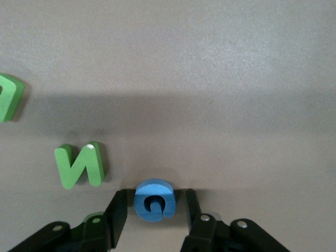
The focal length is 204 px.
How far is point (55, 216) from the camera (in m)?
0.161
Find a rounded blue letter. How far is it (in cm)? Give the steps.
Location: (152, 199)
Edge pixels: (134, 200), (176, 200)
Apparent size = 176 − 134 = 42 px
Physical size ≈ 3.0 cm
Depth = focal length × physical size ÷ apparent size = 204 × 3.0 ÷ 42 = 14.6 cm
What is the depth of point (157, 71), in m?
0.137
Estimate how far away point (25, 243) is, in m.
0.095
